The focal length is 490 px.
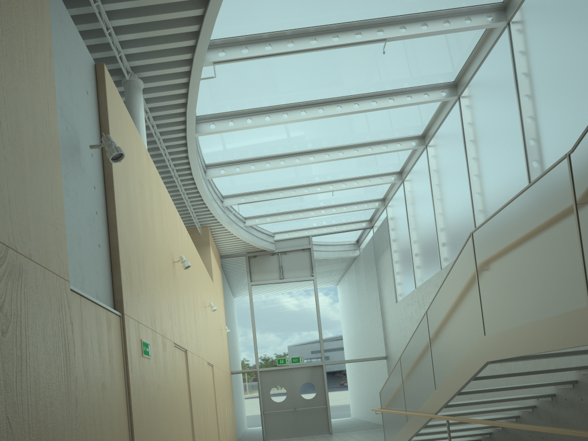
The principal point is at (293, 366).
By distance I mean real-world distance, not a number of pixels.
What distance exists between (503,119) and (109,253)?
234 inches

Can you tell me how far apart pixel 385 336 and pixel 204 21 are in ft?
34.6

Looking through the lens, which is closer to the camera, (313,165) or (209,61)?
(209,61)

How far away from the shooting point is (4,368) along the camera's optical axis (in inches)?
79.3

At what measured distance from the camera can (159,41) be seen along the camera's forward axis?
543 cm

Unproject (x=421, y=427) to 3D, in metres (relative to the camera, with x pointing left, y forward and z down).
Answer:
(-1.79, 6.83, 0.85)

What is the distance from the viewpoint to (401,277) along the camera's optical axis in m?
12.5

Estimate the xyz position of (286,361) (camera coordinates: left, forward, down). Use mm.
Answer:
(232, 14575, -151)

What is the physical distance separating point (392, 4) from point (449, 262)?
4424 mm

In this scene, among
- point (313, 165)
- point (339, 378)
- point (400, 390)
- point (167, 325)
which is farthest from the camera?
point (339, 378)

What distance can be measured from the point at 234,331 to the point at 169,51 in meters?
9.35

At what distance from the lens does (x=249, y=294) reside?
48.2 ft

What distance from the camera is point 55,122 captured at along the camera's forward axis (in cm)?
281

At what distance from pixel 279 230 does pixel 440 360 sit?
9.92 m

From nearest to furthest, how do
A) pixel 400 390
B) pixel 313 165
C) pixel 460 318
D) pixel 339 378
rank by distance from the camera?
pixel 460 318 → pixel 400 390 → pixel 313 165 → pixel 339 378

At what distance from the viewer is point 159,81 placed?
19.9 feet

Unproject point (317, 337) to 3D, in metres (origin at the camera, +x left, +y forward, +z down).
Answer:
(-0.72, 14.73, -0.86)

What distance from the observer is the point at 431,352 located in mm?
6149

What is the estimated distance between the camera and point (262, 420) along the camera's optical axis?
14.5 metres

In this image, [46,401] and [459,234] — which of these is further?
[459,234]

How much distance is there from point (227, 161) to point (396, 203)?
15.7 ft

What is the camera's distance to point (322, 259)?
1489 centimetres

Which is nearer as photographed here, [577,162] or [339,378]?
[577,162]
